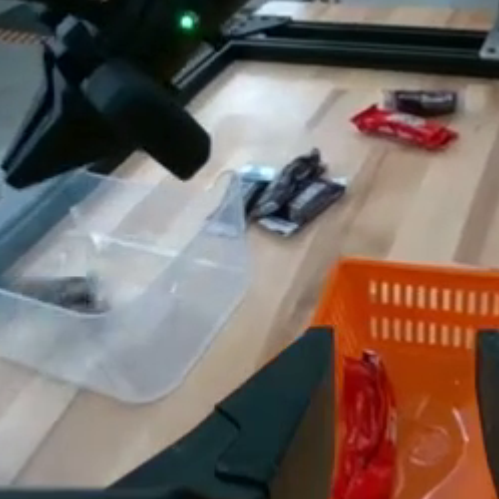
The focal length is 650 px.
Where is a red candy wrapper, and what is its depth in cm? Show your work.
Pixel: (367, 455)
Endpoints: (346, 429), (395, 434)
Size in pixels = sqrt((395 - 346)**2 + (434 - 429)**2) = 49 px
Real size ~ 2.5 cm
Depth = focal length * real size / size in pixels = 650 * 2.5 / 49 = 33.2 cm
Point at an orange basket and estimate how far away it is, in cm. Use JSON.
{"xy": [403, 309], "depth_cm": 37.7}
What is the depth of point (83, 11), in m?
0.324
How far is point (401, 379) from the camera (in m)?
0.372
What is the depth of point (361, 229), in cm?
48.5
